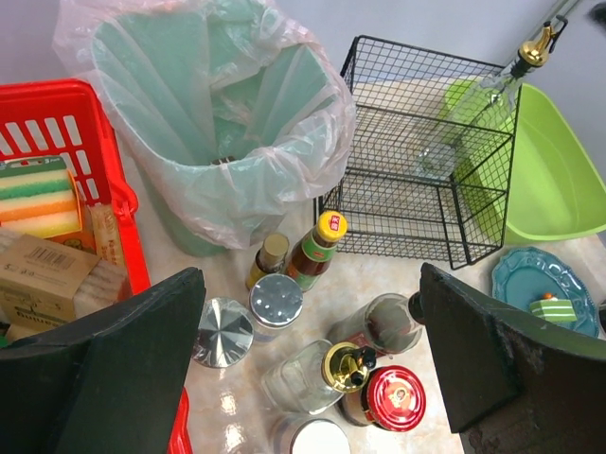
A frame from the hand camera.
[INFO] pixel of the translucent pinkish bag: (x=322, y=124)
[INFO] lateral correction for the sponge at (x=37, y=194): left
